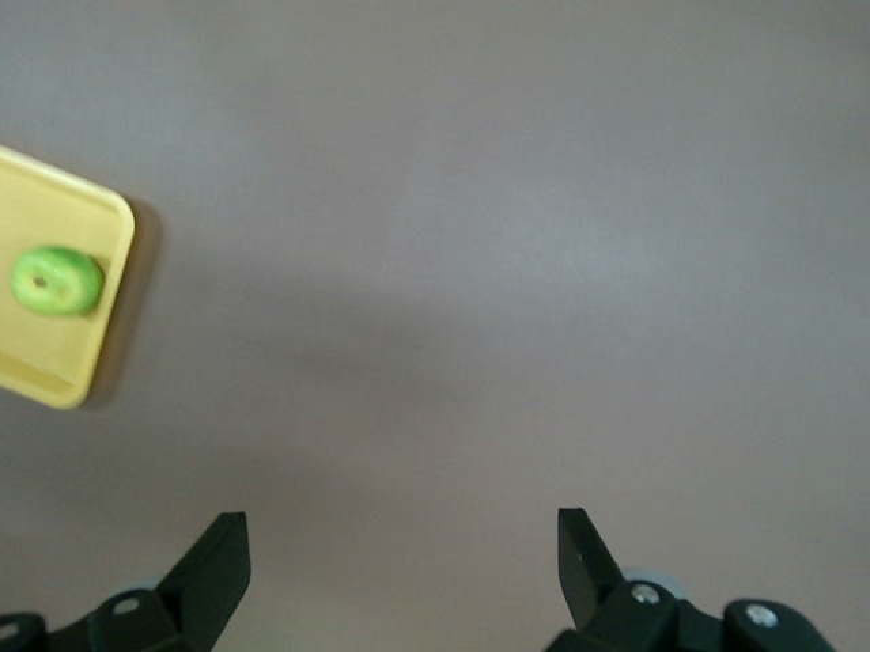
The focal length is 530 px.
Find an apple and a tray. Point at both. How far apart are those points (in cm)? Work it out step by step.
Apple: at (56, 279), depth ≈ 57.5 cm
Tray: at (49, 207), depth ≈ 62.0 cm
Difference across the image ≈ 9.9 cm
Depth difference = 62.0 - 57.5 = 4.5 cm
Total distance = sqrt(difference across the image^2 + depth difference^2) = sqrt(9.9^2 + 4.5^2) = 10.9 cm
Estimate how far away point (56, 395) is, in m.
0.629
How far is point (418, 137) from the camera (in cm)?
57.0
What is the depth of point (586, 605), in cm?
11.9
